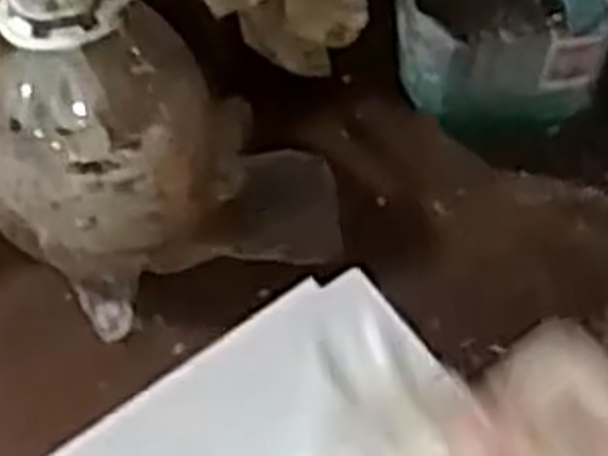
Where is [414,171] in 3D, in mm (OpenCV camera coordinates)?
(43, -22, 506)

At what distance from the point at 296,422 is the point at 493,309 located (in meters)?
0.138

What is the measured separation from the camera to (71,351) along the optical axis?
0.465 m

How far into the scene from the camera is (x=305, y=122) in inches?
20.33

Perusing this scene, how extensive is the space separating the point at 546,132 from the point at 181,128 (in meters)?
0.156

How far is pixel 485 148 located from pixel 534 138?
0.064 feet

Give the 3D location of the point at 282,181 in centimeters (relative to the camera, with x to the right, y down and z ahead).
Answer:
(-0.8, -1.7, 48.1)

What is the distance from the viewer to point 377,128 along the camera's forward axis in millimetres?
514

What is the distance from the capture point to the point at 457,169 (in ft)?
1.665

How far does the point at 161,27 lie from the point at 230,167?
0.069 metres

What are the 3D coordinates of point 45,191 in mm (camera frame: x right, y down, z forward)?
(-86, -12, 429)

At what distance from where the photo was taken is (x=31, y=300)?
18.71 inches

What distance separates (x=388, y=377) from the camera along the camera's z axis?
35.7 centimetres

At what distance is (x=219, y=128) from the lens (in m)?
0.489

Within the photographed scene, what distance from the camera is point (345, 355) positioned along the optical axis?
0.360 meters

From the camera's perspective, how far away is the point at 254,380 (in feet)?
1.203
